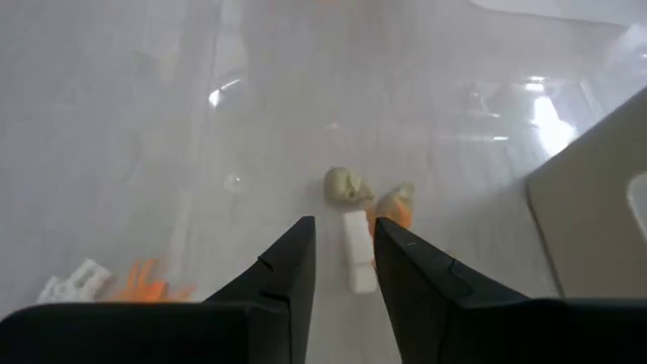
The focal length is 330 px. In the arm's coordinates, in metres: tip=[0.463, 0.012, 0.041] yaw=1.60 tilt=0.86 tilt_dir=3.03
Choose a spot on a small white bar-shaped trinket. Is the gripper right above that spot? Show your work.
Small white bar-shaped trinket: at (356, 251)
Going straight down, the gripper lands at: (331, 266)
Offset right in the image ≈ 0.010 m
Offset up in the image ≈ 0.007 m
Image right, in the arm's axes = (cos(yaw), sin(yaw)) = (cos(1.60), sin(1.60)) = (-0.029, 1.000)
Image up, in the arm's axes = (-sin(yaw), cos(yaw)) = (-1.000, -0.029)
Move = offset right × image right + offset up × image up = 0.010 × (-0.029, 1.000) + 0.007 × (-1.000, -0.029) = (-0.007, 0.010) m
Target = tip + move = (0.463, 0.012) + (-0.007, 0.010) = (0.456, 0.022) m
Length of the move = √((-0.007)² + 0.010²) = 0.012 m
Lined up (within 0.02 m)? 0.012 < 0.02, so yes
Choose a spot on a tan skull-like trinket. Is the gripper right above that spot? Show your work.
Tan skull-like trinket: at (346, 184)
Going straight down, the gripper lands at: (331, 266)
Offset right in the image ≈ 0.006 m
Offset up in the image ≈ 0.040 m
Image right, in the arm's axes = (cos(yaw), sin(yaw)) = (cos(1.60), sin(1.60)) = (-0.029, 1.000)
Image up, in the arm's axes = (-sin(yaw), cos(yaw)) = (-1.000, -0.029)
Move = offset right × image right + offset up × image up = 0.006 × (-0.029, 1.000) + 0.040 × (-1.000, -0.029) = (-0.040, 0.005) m
Target = tip + move = (0.463, 0.012) + (-0.040, 0.005) = (0.423, 0.017) m
Length of the move = √((-0.040)² + 0.005²) = 0.040 m
Lined up (within 0.02 m)? 0.040 ≥ 0.02, so no
